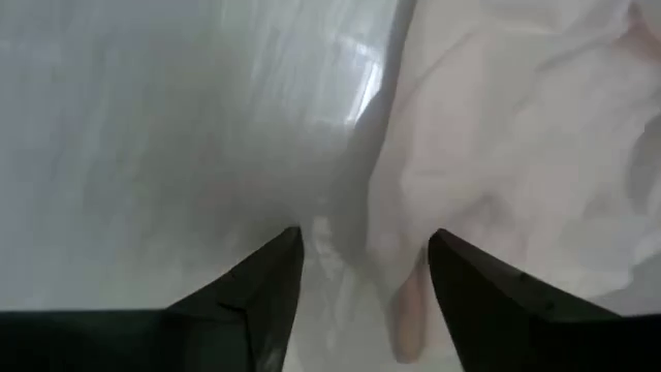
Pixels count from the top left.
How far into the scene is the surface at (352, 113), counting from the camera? roughly 99 millimeters
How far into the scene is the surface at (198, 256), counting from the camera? roughly 99 millimeters
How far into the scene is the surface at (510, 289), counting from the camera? roughly 67 millimeters
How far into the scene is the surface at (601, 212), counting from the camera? roughly 133 millimeters
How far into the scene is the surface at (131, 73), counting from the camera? roughly 81 millimeters
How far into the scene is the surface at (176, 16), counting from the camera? roughly 80 millimeters
